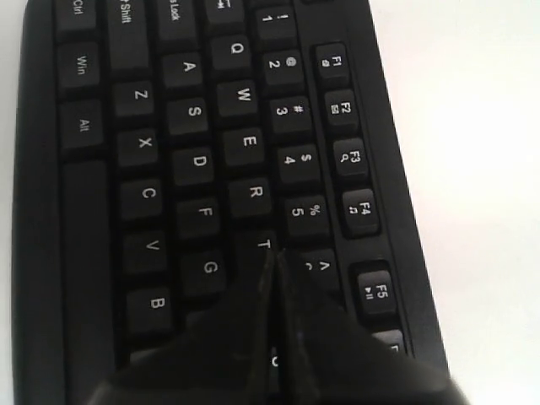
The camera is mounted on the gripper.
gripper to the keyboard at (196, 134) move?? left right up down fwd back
Left: 2.8 centimeters, up: 3.8 centimeters, forward: 4.8 centimeters.
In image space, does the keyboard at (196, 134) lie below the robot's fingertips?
No.
